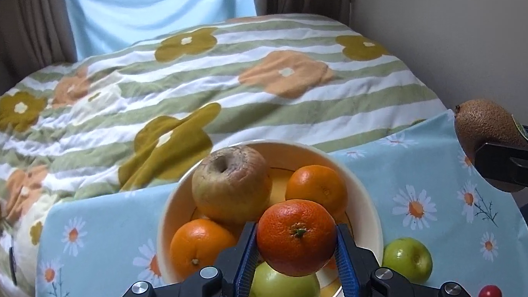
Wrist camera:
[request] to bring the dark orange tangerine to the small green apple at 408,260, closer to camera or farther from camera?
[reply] Farther.
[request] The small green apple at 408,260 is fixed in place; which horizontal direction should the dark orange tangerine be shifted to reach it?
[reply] Right.
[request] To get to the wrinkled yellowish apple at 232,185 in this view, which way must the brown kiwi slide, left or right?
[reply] Left.
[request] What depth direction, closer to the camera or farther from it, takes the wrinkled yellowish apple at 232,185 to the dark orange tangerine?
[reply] Closer.
